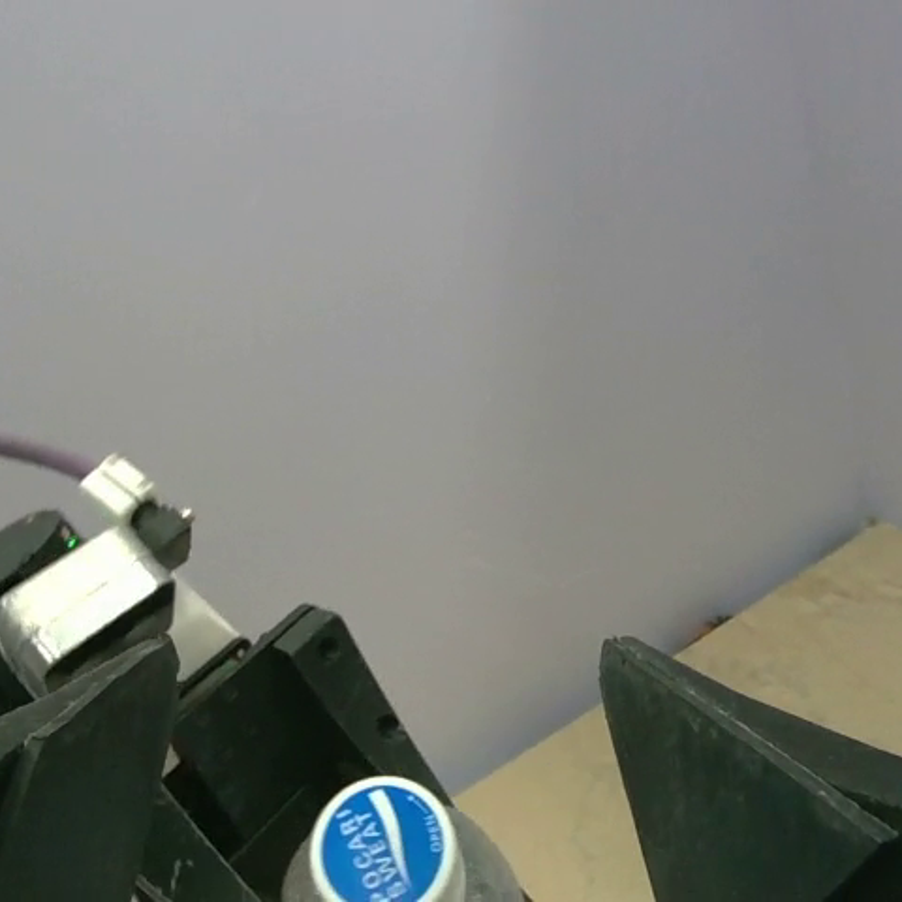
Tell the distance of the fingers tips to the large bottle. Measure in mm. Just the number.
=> 47
